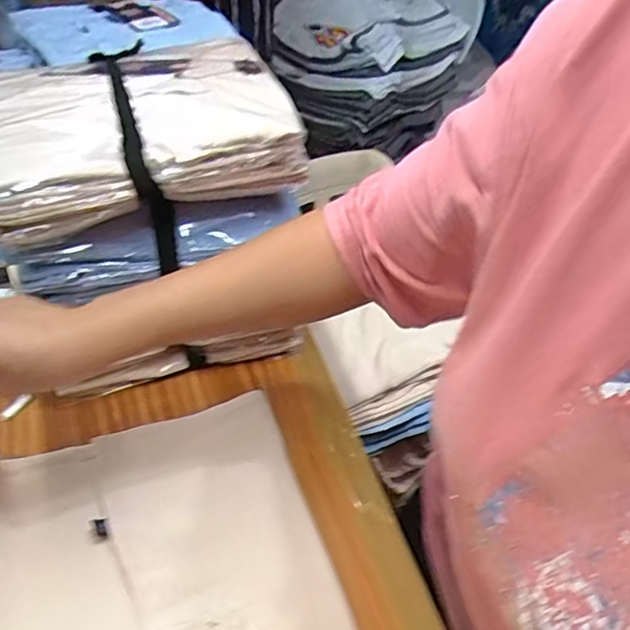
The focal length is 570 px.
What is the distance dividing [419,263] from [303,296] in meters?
0.092

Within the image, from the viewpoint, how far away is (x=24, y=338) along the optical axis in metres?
0.368

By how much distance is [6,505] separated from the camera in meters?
0.464

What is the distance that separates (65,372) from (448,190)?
0.888 feet

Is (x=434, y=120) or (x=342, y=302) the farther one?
(x=434, y=120)

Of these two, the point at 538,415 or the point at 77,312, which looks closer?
the point at 538,415

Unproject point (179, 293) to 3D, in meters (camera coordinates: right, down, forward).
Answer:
(-0.094, -0.014, 0.393)

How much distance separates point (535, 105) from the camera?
0.265 meters

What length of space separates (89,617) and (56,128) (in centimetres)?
37.5

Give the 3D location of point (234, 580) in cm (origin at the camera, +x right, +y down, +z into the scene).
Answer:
(-6.6, 21.6, 43.5)

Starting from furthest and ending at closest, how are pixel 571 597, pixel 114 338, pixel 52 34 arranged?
pixel 52 34, pixel 114 338, pixel 571 597

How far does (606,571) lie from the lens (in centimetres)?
21.8

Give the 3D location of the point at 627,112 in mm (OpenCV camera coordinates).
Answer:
(112, -72, 220)

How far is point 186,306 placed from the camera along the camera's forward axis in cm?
39.4

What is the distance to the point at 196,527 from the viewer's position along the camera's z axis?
18.25 inches

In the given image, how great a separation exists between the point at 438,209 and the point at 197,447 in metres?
0.321

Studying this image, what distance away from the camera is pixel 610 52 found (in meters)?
0.226

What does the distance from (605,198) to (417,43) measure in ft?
5.378

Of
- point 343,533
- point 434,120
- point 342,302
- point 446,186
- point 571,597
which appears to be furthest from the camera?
point 434,120

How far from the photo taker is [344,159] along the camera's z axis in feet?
3.528

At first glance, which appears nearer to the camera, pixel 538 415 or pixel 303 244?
pixel 538 415

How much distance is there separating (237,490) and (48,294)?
23.5 cm

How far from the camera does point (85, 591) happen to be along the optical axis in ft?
1.397
